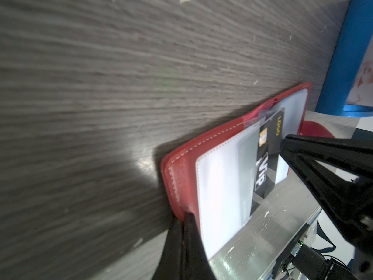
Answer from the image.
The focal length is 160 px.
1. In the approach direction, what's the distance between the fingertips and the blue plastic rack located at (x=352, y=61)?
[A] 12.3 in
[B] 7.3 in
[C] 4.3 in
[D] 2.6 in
C
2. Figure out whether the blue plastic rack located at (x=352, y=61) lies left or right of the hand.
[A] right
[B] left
A
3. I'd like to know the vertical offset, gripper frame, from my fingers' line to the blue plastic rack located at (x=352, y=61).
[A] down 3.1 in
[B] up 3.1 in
B
